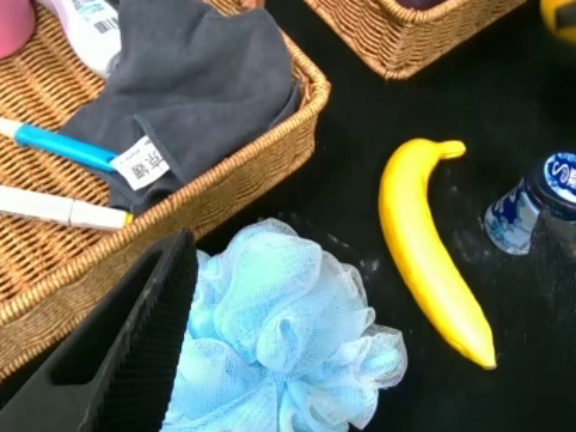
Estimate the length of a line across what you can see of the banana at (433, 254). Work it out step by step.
True size ≈ 15.6 cm
Opposite edges: (416, 139), (446, 341)
Size in pixels = √((446 - 416)² + (341 - 139)²) = 204 px
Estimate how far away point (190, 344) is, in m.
0.200
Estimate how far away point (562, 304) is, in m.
0.105
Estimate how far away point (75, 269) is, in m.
0.239
